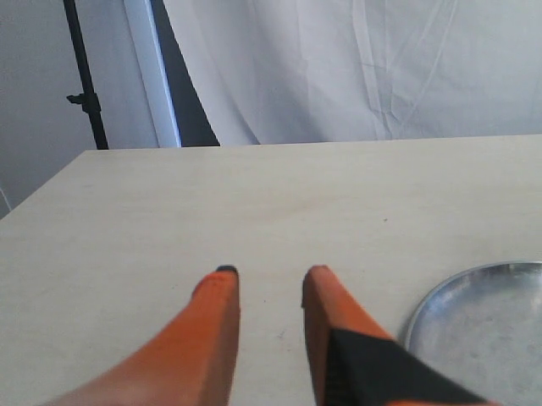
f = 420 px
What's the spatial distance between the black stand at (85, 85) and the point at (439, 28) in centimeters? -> 63.1 cm
